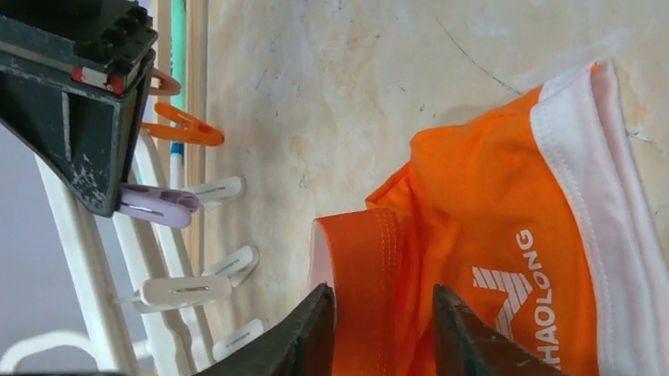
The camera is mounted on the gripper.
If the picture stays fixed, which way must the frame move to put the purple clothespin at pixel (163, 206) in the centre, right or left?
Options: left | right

left

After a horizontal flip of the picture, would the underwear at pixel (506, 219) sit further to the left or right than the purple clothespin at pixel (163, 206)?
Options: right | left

left

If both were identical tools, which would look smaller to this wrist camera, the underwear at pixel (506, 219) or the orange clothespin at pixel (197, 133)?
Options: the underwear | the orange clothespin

the orange clothespin

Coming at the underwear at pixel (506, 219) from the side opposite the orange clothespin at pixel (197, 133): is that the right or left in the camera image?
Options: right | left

right

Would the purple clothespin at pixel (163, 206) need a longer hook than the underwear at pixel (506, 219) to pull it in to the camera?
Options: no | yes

yes

